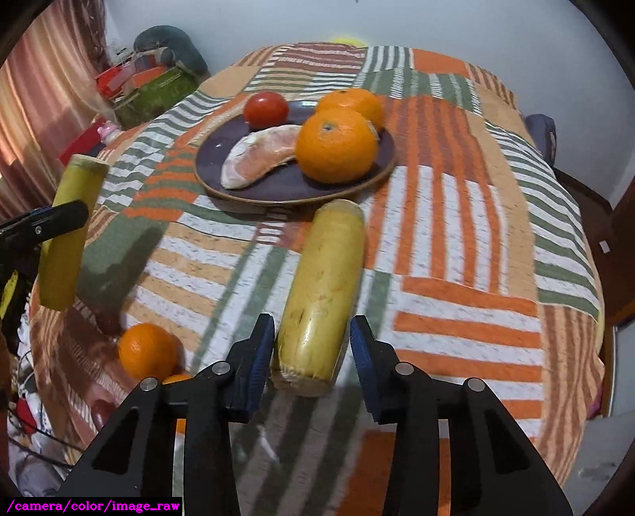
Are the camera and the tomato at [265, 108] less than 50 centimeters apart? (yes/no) Yes.
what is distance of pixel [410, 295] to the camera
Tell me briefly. 14.3 centimeters from the camera.
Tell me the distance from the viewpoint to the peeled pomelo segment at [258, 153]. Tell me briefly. 19.3 centimeters or so.
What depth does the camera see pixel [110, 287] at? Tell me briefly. Somewhere near 16.4 centimeters.
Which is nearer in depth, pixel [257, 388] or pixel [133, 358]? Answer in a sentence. Pixel [257, 388] is the nearer one.
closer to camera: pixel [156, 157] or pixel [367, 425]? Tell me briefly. Should be pixel [367, 425].
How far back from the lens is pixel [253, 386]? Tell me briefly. 7.4 centimeters or so.
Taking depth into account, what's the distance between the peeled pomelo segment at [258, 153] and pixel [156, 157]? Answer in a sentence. It's about 18.6 centimeters.
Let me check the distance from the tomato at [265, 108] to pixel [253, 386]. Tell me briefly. Looks like 25.1 centimeters.
